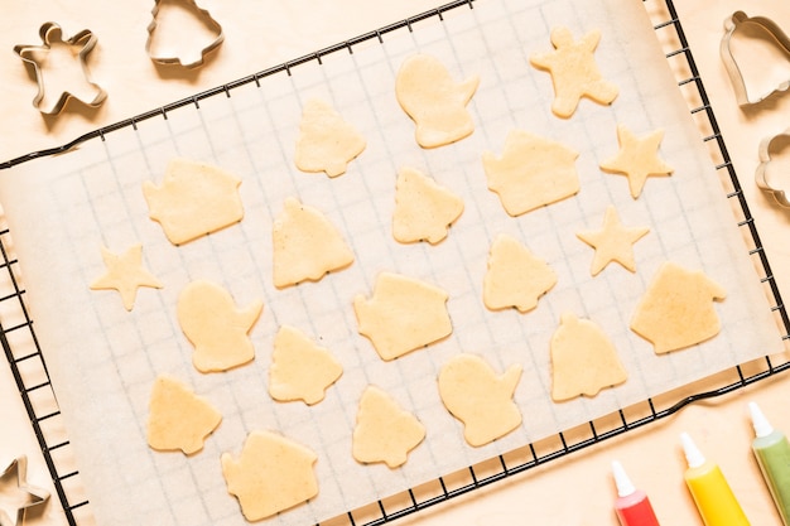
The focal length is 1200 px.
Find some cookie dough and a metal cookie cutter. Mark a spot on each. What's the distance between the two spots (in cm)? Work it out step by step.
Cookie dough: at (193, 199), depth ≈ 68.2 cm
Metal cookie cutter: at (41, 54), depth ≈ 69.5 cm
Offset across the image ≈ 12.4 cm
Depth offset = 69.5 − 68.2 = 1.3 cm
Distance = √(offset across the image² + depth offset²) = √(12.4² + 1.3²) = 12.5 cm
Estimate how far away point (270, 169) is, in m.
0.686
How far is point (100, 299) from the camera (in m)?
0.680
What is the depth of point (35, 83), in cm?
69.5
